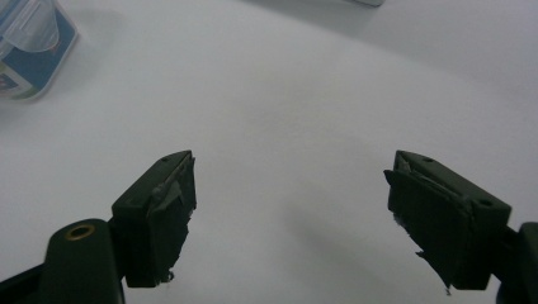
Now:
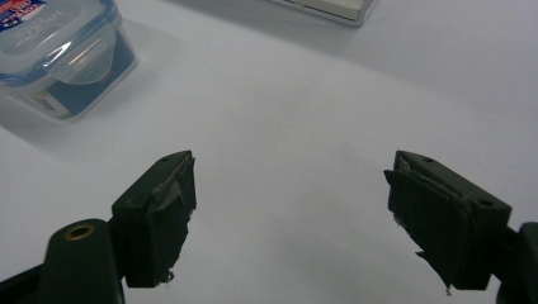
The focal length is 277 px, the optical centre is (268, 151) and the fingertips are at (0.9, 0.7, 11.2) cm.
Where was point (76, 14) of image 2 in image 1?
out of view
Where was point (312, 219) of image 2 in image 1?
[315, 216]
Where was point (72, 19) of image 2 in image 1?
out of view
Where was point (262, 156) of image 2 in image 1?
[263, 149]
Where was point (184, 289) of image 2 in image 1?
[183, 282]
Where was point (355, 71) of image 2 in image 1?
[371, 54]
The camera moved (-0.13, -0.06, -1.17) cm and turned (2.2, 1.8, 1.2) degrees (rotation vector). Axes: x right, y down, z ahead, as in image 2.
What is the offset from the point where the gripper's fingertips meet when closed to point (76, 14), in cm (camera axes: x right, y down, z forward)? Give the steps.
Same point in image 1: out of view, so can't triangulate
Depth ≈ 17.1 cm
Right of the camera ≈ -12.0 cm
Down from the camera ≈ -8.6 cm
From the fingertips = (right, down, depth) - fingertips = (-12.0, -8.6, 17.1) - (0.9, 0.7, 11.2) = (-12.9, -9.3, 5.9) cm
Is that point where the fingertips would close? no
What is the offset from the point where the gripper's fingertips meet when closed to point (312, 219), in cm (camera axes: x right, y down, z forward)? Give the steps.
Same point in image 1: (315, 216)
Lens distortion: small
With the camera's turn undone = (315, 216) rotated by (-2.2, -1.8, -1.2) degrees = (308, 226)
Shift in y = 226 - 219 = 7 px, too small to triangulate
Depth ≈ 15.8 cm
Right of the camera = (x - centre x) × depth / focal length = (312 - 268) × 15.8 / 277 = 2.5 cm
Down from the camera = (y - centre y) × depth / focal length = (219 - 151) × 15.8 / 277 = 3.9 cm
From the fingertips = (right, down, depth) - fingertips = (2.5, 3.9, 15.8) - (0.9, 0.7, 11.2) = (1.6, 3.2, 4.6) cm
Is that point where the fingertips would close? no
